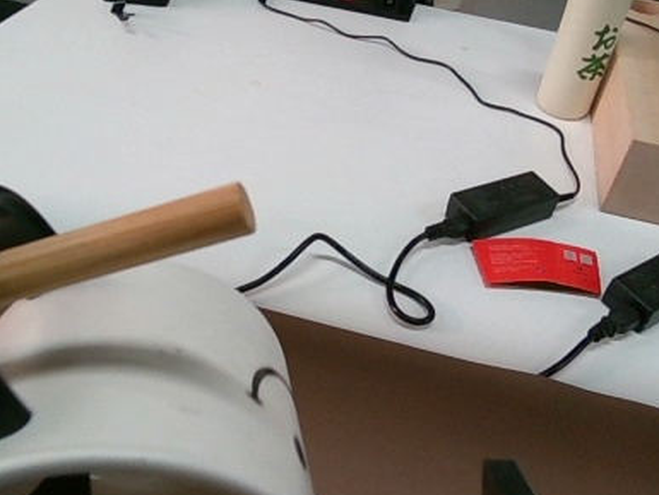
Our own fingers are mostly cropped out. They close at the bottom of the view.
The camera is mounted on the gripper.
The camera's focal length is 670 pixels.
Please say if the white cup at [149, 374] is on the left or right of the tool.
Left
